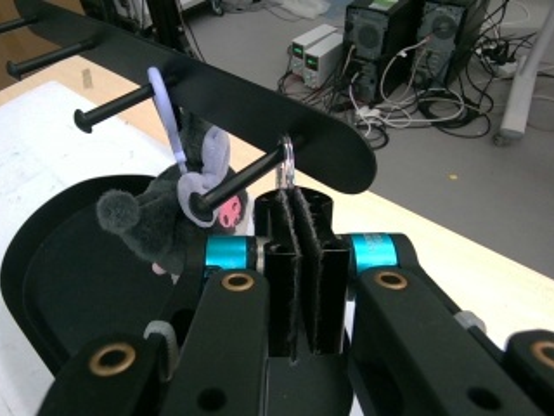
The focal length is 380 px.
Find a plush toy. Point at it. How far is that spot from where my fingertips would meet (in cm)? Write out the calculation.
Where the fingertips would meet: at (280, 229), depth ≈ 11.2 cm
Plush toy: at (144, 217), depth ≈ 15.5 cm
Forward = object depth − fingertip depth = 15.5 − 11.2 = 4.3 cm
Right of the fingertips ≈ -5.2 cm
Down from the fingertips ≈ -0.2 cm
Straight-line distance = √(forward² + right² + down²) = √(4.3² + (-5.2)² + (-0.2)²) = 6.8 cm
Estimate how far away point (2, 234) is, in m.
0.35
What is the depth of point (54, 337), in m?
0.28
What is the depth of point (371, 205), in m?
0.36
